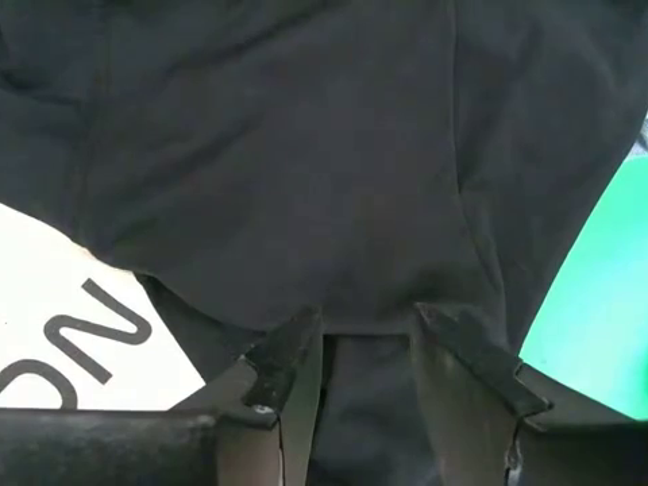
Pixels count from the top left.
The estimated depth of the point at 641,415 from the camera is 0.221 m.
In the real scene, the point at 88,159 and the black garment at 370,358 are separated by 0.135 m, point to point.
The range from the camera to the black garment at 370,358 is 0.171 m.
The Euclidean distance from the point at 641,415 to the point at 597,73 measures 0.168 m.
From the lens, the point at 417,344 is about 0.095 m away.
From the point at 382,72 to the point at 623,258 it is 0.172 m.
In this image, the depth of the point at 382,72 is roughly 0.187 m.
